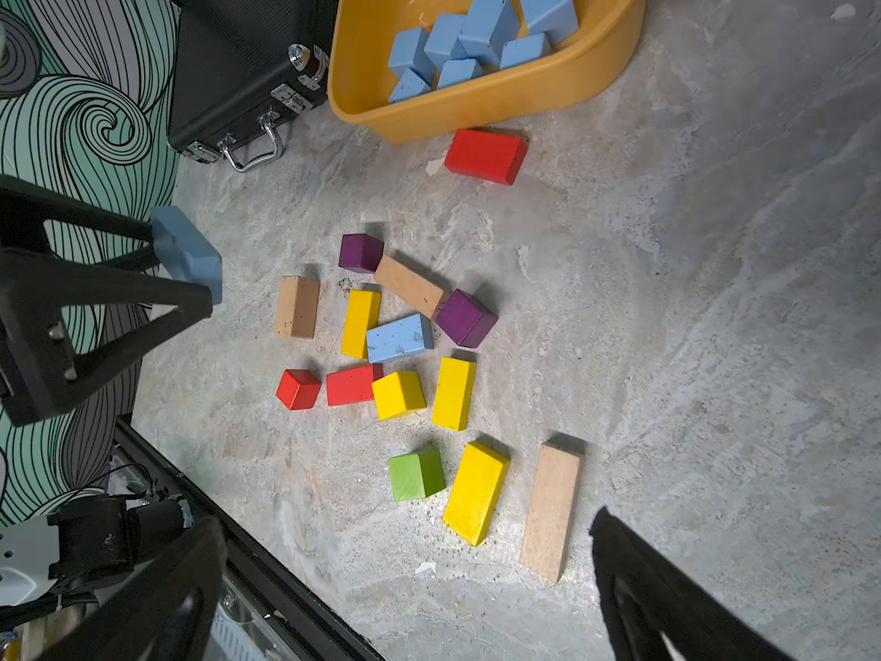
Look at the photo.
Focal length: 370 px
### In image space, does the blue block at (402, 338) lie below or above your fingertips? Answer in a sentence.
The blue block at (402, 338) appears above the fingertips in the image.

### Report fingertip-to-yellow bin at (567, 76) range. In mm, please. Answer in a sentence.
The yellow bin at (567, 76) is located 256 millimetres from the end effector's fingertips.

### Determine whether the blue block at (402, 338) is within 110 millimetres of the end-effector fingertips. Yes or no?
No

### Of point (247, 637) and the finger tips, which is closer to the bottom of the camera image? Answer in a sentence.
Point (247, 637) is closer to the bottom edge than the finger tips.

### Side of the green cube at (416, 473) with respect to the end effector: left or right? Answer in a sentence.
From the hand's current position, the green cube at (416, 473) is to the right.

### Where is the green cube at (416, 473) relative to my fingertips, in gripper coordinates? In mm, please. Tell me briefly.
Go 12 millimetres right, 128 millimetres down and 140 millimetres forward.

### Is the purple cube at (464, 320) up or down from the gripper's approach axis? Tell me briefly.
It's down.

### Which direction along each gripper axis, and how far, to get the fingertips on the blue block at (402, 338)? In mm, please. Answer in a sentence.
You'd move 1 millimetre to the right, 62 millimetres down and 216 millimetres forward.

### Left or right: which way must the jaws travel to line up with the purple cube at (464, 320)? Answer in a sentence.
Relative to the gripper, the purple cube at (464, 320) is on the right.

